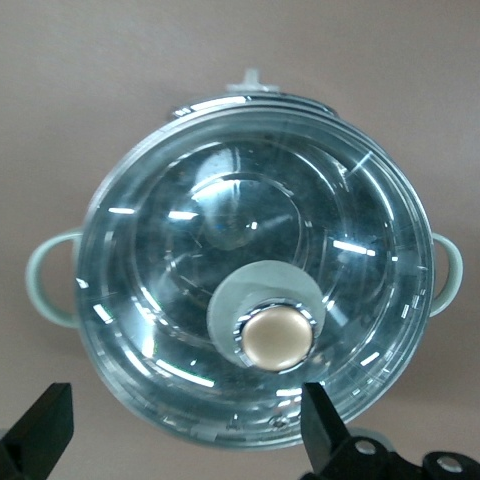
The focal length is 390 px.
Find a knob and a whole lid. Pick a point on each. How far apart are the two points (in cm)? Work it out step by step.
Knob: at (274, 336), depth ≈ 19.9 cm
Whole lid: at (253, 289), depth ≈ 21.2 cm
Difference in the image plane ≈ 2.5 cm
Depth difference = 21.2 - 19.9 = 1.3 cm
Total distance = sqrt(difference in the image plane^2 + depth difference^2) = sqrt(2.5^2 + 1.3^2) = 2.8 cm
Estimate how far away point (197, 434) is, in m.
0.269
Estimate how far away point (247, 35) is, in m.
0.340
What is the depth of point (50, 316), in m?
0.271
